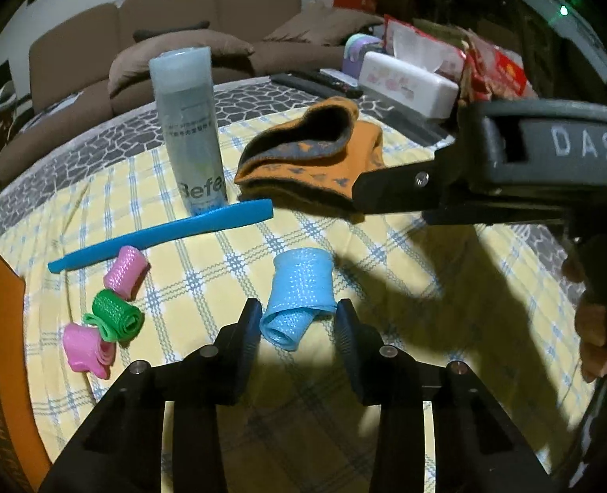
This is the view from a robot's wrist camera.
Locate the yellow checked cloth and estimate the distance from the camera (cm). (418,265), 16 cm
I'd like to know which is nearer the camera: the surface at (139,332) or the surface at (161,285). The surface at (139,332).
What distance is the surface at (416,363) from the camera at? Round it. 7 cm.
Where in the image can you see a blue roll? (297,297)
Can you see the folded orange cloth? Yes.
